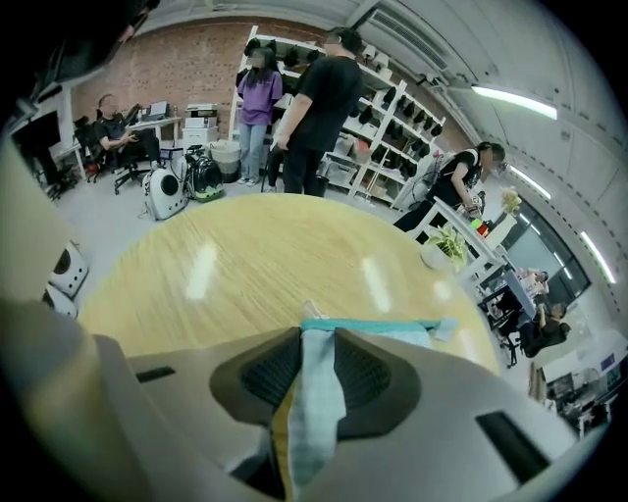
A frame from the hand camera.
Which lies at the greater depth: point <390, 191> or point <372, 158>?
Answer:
point <390, 191>
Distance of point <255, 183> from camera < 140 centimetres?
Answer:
no
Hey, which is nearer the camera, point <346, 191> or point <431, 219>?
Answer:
point <431, 219>
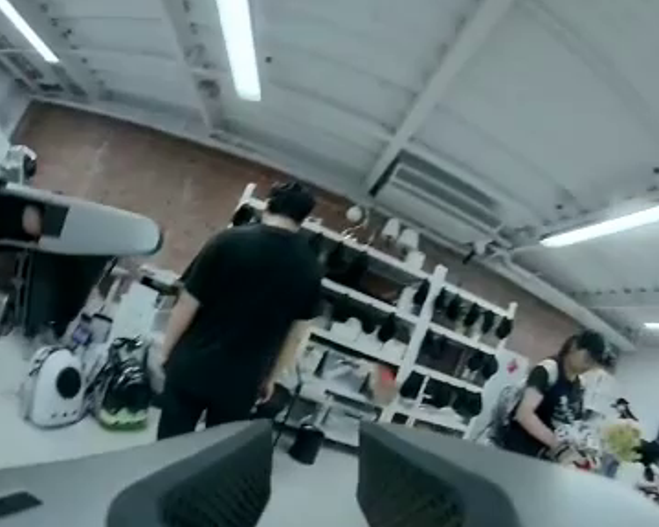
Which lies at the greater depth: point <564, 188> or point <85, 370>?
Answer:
point <564, 188>
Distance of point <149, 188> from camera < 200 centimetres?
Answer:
no
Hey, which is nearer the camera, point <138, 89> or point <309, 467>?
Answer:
point <309, 467>
